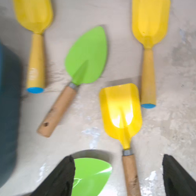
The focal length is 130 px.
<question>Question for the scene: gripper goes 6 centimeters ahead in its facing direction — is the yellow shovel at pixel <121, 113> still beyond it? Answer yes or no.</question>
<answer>yes</answer>
